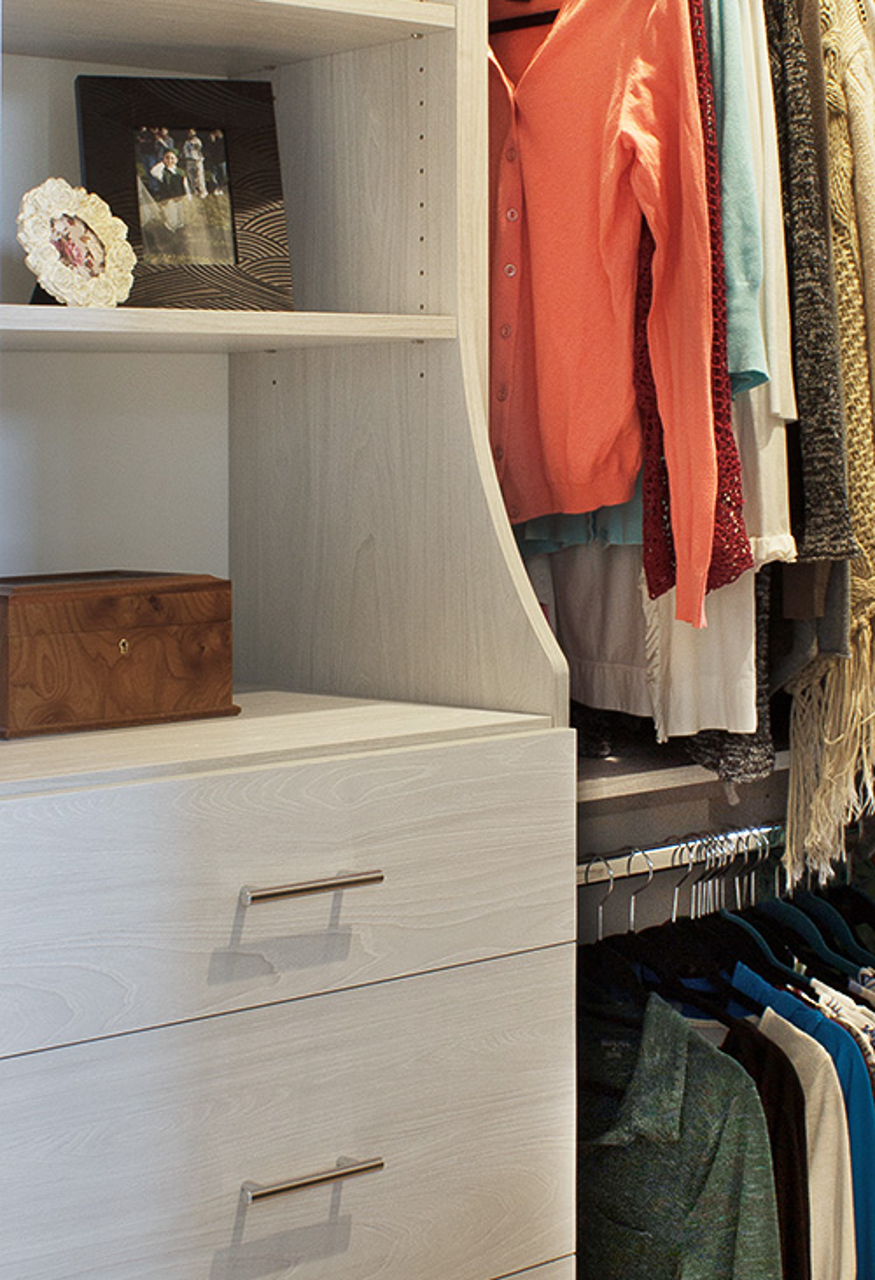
Q1. How far into the scene is the metal closet rod at (679, 853), counting from the camera? Round it. Say it as you would aloud.
A1. Three hundred nine centimetres.

Q2. Let me know the depth of the wooden shelf at (646, 774). Round it. Say it as you would aloud.
A2. Two hundred seventy-seven centimetres.

Q3. Under 100 centimetres from the camera, the clothes hanger at (809, 934)? Return a boolean.
A3. False

Q4. Depth to the mint green garment at (585, 527), please. Round it. Say it as you would aloud.
A4. Two hundred eighty-two centimetres.

Q5. Please tell me the depth of the framed photograph at (191, 188) as seen from the camera. Round it. Say it as you would aloud.
A5. Two hundred fifty-five centimetres.

